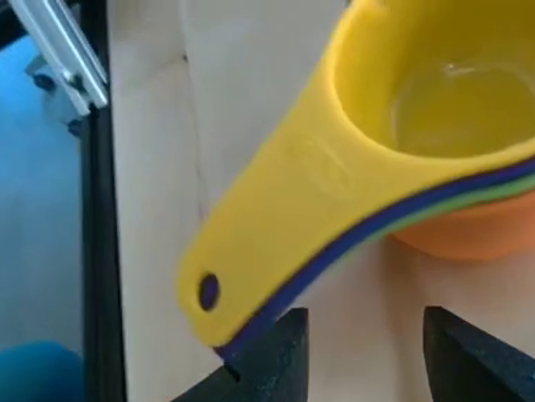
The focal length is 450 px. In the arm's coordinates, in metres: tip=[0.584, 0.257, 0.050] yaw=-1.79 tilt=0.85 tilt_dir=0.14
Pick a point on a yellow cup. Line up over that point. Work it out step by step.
Yellow cup: pixel (455, 83)
Going straight down, the gripper lands at: (413, 357)
Gap right in the picture ~ 0.028 m
Gap up in the picture ~ 0.072 m
Picture right, in the arm's axes = (cos(yaw), sin(yaw)) = (cos(-1.79), sin(-1.79)) = (-0.217, -0.976)
Picture up, in the arm's axes = (-sin(yaw), cos(yaw)) = (0.976, -0.217)
Move = gap right * picture right + gap up * picture up = 0.028 * (-0.217, -0.976) + 0.072 * (0.976, -0.217) = (0.064, -0.043) m
New position = tip + move = (0.584, 0.257) + (0.064, -0.043) = (0.648, 0.214) m
Length of the move = sqrt(0.064**2 + (-0.043)**2) = 0.077 m
Lined up before the move (within 0.02 m)? 0.077 >= 0.02, so no
